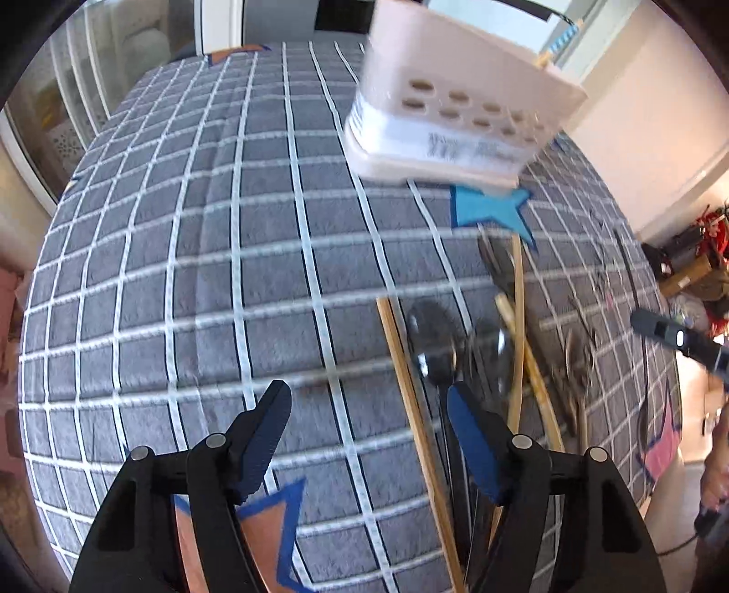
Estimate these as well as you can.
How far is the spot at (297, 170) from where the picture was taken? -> approximately 0.18 m
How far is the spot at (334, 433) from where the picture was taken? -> approximately 0.13 m
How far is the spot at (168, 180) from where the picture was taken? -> approximately 0.16 m
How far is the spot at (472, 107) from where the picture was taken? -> approximately 0.13 m
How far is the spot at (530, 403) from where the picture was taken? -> approximately 0.16 m
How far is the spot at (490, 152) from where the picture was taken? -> approximately 0.17 m
